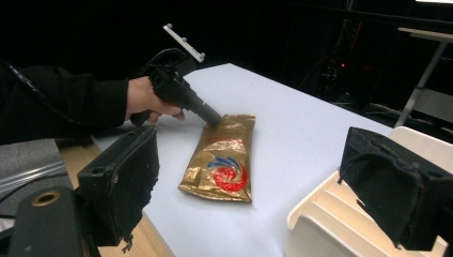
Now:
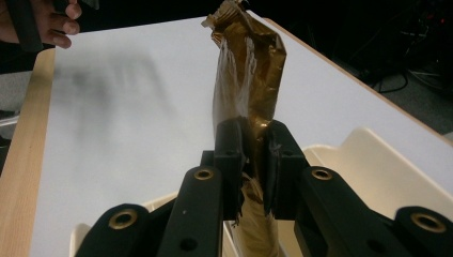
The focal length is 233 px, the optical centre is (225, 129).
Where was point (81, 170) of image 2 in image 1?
[186, 208]
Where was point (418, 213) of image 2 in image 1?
on the gripper
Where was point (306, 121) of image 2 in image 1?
[329, 138]
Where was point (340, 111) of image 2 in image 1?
[345, 128]
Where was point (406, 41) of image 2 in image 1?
[325, 80]
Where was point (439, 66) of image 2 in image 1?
[350, 97]
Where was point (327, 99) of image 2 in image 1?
[331, 121]
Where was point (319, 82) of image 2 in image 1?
[318, 111]
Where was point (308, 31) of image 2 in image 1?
hidden
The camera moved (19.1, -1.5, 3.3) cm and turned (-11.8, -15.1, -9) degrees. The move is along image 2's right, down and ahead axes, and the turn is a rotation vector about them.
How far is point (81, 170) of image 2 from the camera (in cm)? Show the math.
Match in image 1: (186, 208)
Lens distortion: small
Without the rotation = (186, 208) rotated by (11.8, 15.1, 9) degrees = (241, 155)
Shift in x = 241 - 81 = 160 px
Pixels from centre = 241 - 225 = 16 px
Depth = (focal length * move right - pixels from centre * move ahead) / shift = (233 * 19.1 - 16 * 3.3) / 160 = (4450.3 - 52.8) / 160 = 4397.5 / 160 = 27.5 cm
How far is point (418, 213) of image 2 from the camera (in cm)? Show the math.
Match in image 1: it moves with the camera, so can't triangulate
Depth: about 5.8 cm
